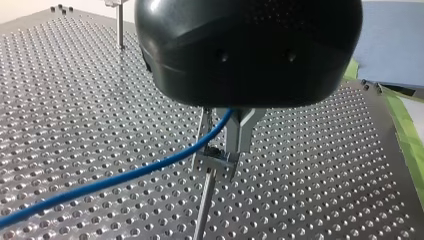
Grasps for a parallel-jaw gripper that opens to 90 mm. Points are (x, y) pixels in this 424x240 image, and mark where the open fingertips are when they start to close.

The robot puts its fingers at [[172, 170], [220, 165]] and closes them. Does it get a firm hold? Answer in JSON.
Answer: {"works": true}

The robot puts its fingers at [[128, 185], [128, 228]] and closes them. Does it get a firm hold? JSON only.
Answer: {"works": true}

